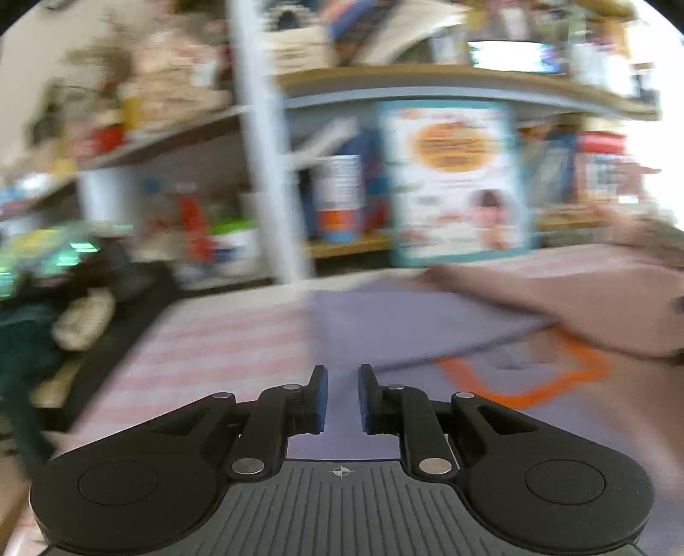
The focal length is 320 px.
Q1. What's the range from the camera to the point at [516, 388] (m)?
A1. Looks like 0.213 m.

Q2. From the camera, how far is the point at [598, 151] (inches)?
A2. 20.2 in, roughly.

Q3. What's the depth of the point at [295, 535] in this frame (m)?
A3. 0.041 m.

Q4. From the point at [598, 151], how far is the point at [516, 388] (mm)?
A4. 693 mm

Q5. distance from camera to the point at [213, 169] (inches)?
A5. Depth: 28.0 in.

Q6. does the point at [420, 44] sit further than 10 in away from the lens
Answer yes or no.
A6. Yes.

